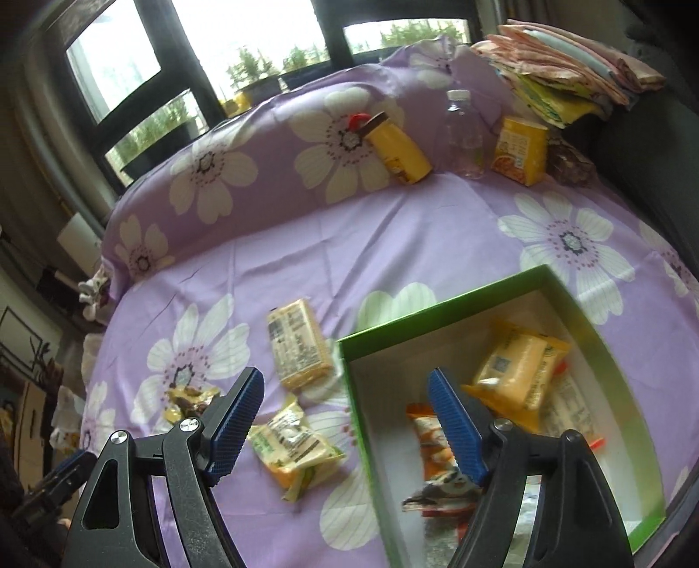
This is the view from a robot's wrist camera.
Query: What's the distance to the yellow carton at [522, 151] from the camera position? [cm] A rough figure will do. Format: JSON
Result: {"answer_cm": 34}
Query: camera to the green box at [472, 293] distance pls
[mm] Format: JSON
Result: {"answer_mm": 204}
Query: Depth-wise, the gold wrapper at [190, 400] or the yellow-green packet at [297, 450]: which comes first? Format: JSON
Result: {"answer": "yellow-green packet"}
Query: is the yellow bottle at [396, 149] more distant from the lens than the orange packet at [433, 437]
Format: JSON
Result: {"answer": true}
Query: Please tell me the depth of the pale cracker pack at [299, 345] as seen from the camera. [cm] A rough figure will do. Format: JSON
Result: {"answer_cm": 29}
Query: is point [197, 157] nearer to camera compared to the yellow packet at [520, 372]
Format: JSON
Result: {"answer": false}
